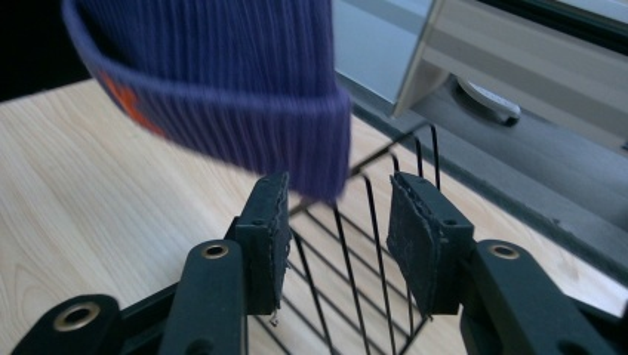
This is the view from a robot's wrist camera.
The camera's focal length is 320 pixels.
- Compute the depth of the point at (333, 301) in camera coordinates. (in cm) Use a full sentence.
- As far as I can tell, the point at (333, 301) is 32.5cm from the camera.
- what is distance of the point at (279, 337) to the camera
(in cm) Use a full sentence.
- The depth of the point at (279, 337) is 29.5cm.
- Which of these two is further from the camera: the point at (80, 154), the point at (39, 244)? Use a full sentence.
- Looking at the point at (80, 154) and the point at (39, 244), the one further back is the point at (80, 154).
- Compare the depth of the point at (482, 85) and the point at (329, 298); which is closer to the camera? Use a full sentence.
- Between the point at (482, 85) and the point at (329, 298), the one closer to the camera is the point at (329, 298).
